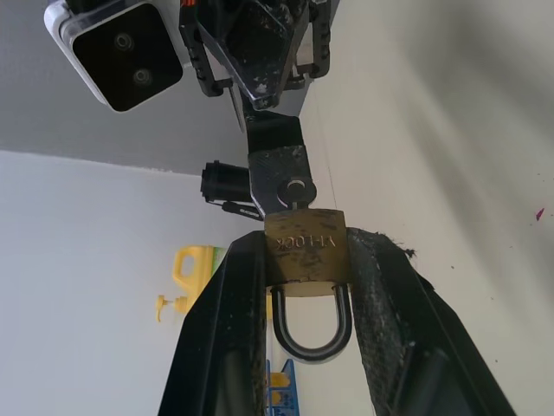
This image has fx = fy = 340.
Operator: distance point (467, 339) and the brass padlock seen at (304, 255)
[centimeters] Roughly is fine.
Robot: 4 centimeters
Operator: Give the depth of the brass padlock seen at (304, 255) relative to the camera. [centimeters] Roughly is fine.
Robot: 9 centimeters
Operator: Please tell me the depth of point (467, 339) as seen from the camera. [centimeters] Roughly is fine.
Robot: 6 centimeters
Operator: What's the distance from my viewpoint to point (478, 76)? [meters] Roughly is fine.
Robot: 0.23 meters
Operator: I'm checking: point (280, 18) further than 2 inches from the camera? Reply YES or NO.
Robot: YES
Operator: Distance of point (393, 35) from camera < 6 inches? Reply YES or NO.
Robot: NO
